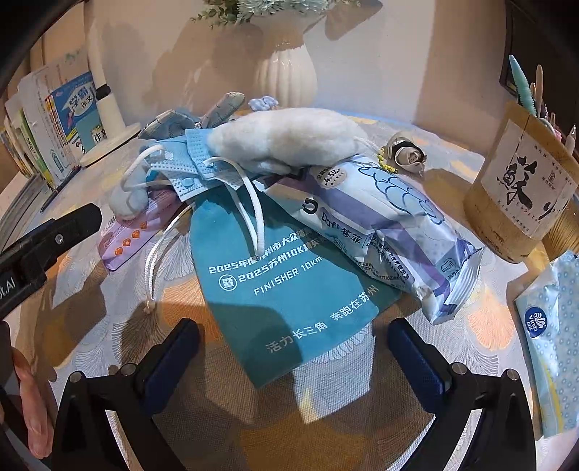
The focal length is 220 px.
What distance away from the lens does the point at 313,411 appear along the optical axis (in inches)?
3.28

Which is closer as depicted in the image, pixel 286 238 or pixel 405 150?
pixel 286 238

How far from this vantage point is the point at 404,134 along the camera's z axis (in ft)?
0.62

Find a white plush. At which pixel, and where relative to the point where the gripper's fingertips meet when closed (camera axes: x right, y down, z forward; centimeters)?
(286, 138), offset (-0.4, -9.1, -3.7)

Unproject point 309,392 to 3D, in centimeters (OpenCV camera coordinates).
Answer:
(0.8, 6.3, 8.9)

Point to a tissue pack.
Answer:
(554, 333)

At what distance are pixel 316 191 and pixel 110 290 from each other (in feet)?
0.50

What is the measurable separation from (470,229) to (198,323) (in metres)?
0.22

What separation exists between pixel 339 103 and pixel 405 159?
0.22m

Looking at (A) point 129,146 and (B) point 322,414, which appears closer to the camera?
(B) point 322,414

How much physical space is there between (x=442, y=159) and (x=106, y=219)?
390 millimetres

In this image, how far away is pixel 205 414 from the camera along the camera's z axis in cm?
8.1

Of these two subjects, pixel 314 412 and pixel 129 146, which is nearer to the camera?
pixel 314 412

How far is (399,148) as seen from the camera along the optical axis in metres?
0.18

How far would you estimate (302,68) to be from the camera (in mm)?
210

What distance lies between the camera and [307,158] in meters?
0.10

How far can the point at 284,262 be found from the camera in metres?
0.13

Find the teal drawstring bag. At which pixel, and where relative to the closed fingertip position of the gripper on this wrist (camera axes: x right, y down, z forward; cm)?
[290, 286], offset (-0.2, -2.0, -1.0)

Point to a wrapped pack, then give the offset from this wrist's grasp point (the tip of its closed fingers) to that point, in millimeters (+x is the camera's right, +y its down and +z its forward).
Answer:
[391,225], offset (44, -51, -35)

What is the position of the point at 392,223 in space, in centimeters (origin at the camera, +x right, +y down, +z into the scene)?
(4.6, -1.5, 9.4)

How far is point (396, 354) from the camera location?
9.2cm

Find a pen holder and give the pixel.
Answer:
[521, 188]
